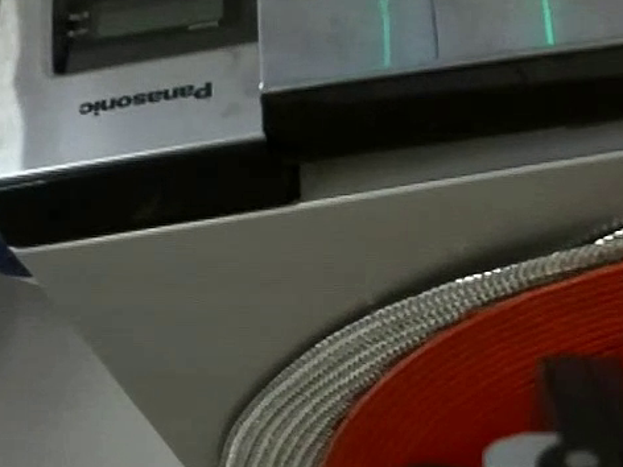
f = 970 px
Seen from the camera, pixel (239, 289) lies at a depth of 33 cm.
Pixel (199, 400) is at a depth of 39 cm.
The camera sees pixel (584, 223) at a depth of 30 cm.
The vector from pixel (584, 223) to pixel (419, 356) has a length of 8 cm.
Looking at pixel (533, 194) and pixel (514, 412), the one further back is pixel (514, 412).
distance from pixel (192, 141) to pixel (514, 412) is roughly 16 cm
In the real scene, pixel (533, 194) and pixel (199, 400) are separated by 17 cm, point to point.
